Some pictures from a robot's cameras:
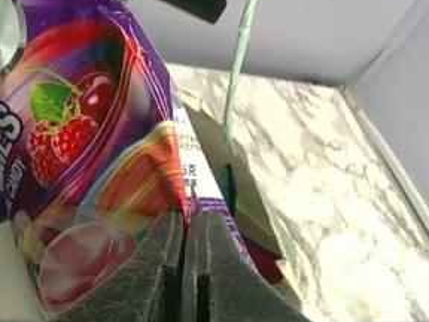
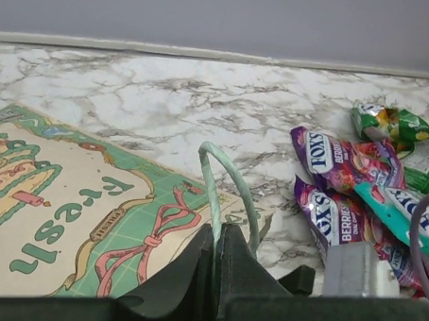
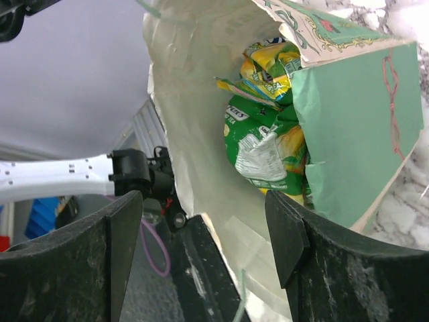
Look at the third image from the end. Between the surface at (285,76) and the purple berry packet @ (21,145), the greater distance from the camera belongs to the surface at (285,76).
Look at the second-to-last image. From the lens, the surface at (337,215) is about 44 centimeters away.
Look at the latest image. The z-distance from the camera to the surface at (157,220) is 59 centimeters.
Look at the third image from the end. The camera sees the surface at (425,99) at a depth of 79 centimeters.
